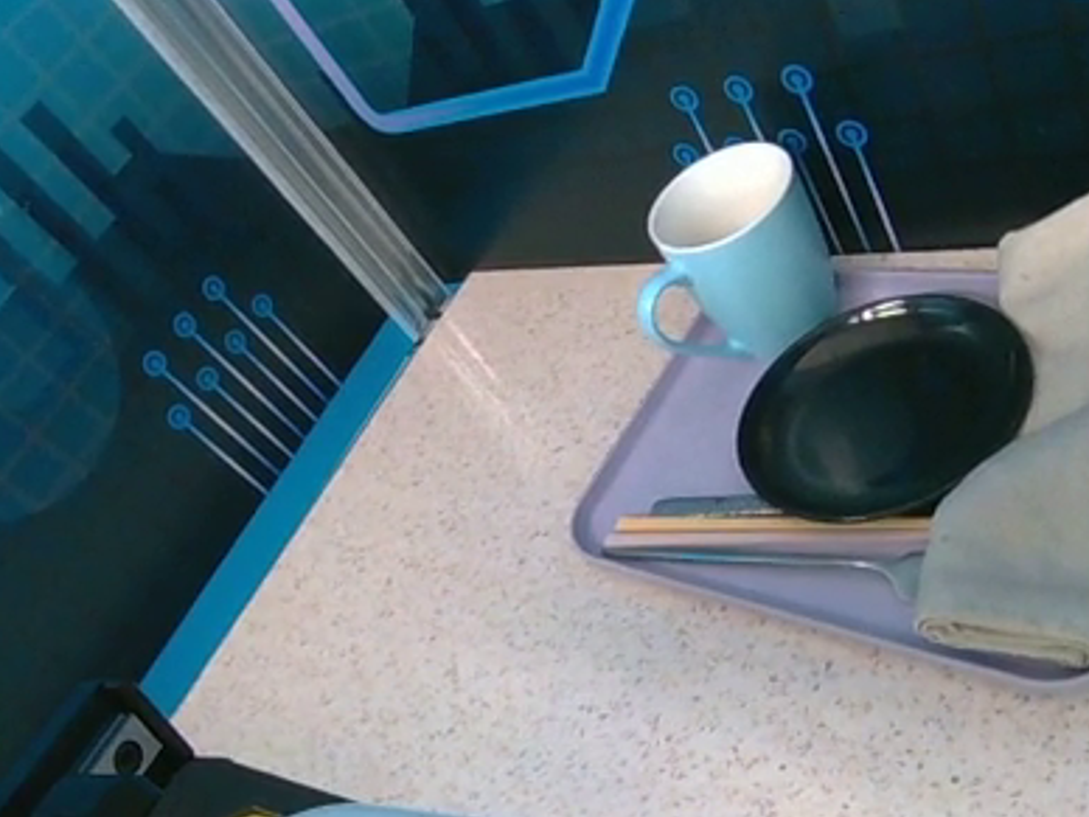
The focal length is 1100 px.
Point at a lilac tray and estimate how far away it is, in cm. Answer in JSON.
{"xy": [675, 453], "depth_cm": 63.4}
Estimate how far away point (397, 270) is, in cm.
91.2
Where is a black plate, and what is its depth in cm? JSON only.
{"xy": [899, 391], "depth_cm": 55.8}
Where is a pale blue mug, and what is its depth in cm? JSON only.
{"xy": [736, 237], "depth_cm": 55.9}
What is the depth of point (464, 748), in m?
0.586
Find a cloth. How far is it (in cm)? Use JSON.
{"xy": [1056, 540], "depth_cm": 44.0}
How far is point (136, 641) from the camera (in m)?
0.798
